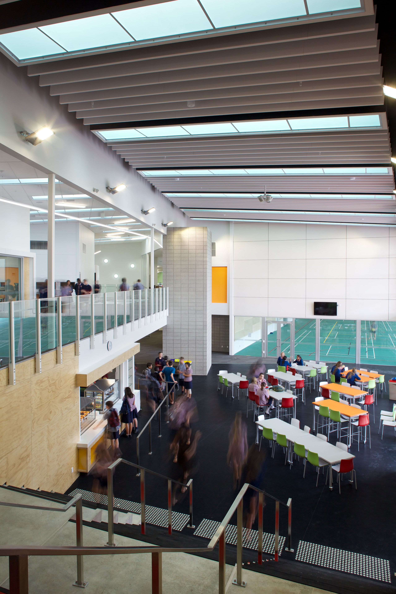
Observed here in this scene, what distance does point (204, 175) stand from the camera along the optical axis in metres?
10.3

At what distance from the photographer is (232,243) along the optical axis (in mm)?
18641

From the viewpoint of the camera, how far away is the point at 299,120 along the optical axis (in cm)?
637

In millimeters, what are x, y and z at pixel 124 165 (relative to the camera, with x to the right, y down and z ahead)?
(-1999, -3571, 9906)

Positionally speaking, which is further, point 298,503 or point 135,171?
point 135,171

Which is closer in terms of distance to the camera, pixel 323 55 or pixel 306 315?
pixel 323 55

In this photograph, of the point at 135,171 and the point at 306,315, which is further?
the point at 306,315

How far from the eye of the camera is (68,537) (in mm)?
3203

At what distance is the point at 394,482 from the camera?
700 centimetres

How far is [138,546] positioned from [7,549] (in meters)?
2.10

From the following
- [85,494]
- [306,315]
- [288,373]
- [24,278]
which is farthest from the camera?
[306,315]

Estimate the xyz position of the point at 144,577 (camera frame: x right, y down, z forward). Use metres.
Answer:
(-0.40, 2.08, 2.70)

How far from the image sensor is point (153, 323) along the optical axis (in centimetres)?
1333

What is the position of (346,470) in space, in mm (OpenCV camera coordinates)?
(2662, 3106, 6531)

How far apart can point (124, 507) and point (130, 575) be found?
3551mm

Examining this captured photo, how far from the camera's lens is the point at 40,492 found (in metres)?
3.66

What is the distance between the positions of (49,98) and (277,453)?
27.8 ft

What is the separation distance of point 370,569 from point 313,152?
711cm

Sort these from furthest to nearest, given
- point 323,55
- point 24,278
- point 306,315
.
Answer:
point 306,315
point 24,278
point 323,55

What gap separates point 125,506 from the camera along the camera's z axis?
5996 millimetres

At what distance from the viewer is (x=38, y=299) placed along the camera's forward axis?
5660 mm

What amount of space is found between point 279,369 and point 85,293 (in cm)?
756

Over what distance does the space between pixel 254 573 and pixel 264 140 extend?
22.3ft
